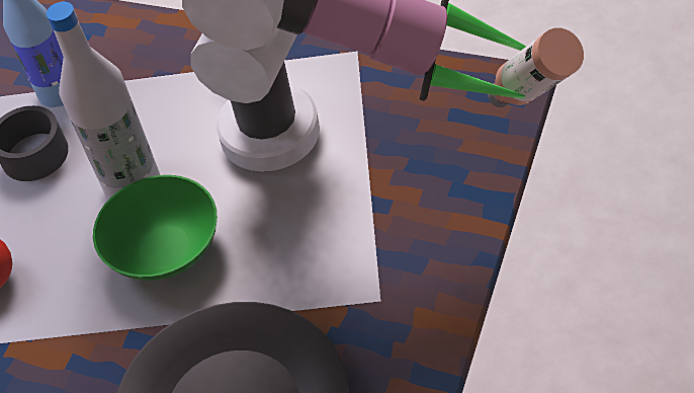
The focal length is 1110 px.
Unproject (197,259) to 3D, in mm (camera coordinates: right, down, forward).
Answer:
(-176, 75, 1308)

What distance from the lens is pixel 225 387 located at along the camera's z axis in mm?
1233

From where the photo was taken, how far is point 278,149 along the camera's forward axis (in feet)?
4.595

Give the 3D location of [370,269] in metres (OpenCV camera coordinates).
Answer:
(0.028, 0.087, 1.313)

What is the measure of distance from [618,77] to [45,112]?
1.387 metres

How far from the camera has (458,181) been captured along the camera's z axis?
4.532ft

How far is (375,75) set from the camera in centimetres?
151.1

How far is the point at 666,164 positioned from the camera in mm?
2267

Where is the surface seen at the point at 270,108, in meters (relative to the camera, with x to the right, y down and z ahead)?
(-0.095, -0.108, 1.375)

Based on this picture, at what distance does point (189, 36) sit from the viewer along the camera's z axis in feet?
5.255

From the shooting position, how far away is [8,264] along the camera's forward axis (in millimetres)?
1334

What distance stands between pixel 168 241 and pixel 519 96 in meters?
0.467

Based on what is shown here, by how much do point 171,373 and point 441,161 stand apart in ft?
1.408

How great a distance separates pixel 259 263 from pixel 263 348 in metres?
0.122

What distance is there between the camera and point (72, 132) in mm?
1510

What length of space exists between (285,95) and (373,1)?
0.268 metres

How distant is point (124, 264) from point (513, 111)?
531 mm

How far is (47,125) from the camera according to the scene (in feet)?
4.902
